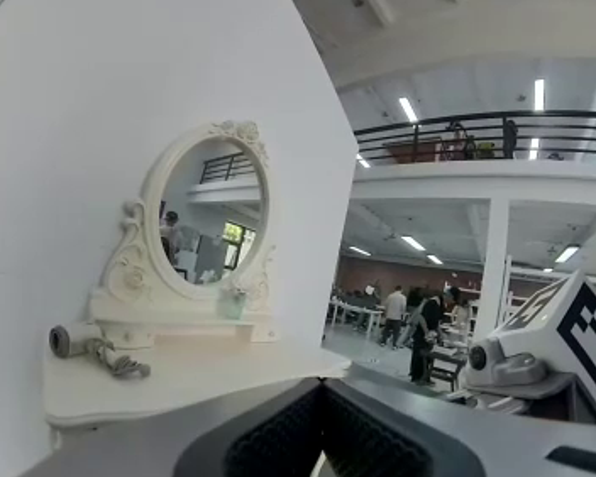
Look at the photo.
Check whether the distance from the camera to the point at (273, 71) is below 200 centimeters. Yes
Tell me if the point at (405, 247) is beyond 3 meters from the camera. Yes
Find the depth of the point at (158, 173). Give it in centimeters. About 76.3 centimeters.
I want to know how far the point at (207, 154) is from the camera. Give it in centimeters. Depth: 92.9 centimeters.
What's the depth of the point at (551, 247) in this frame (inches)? Around 133.0 inches.
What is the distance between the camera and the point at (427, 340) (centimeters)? It's 297.6 centimeters away.
